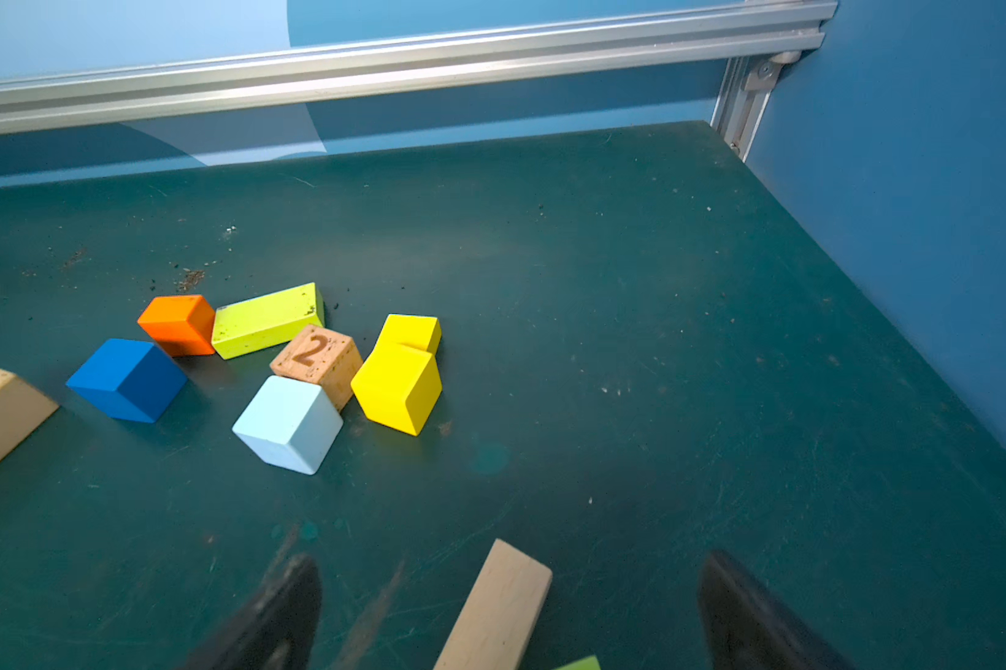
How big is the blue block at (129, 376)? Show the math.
Physical span ~ 4.2 cm
Opposite edges: (103, 411), (154, 345)
Span in the image = sqrt((154 - 103)**2 + (411 - 345)**2) = 83 px
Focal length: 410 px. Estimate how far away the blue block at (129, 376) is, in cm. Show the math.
Distance = focal length * physical span / span in the image = 410 * 4.2 / 83 = 20.7 cm
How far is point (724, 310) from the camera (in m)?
0.262
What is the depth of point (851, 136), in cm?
29.9
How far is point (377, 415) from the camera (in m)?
0.209
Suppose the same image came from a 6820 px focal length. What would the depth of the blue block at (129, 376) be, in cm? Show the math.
Distance = focal length * physical span / span in the image = 6820 * 4.2 / 83 = 345.1 cm
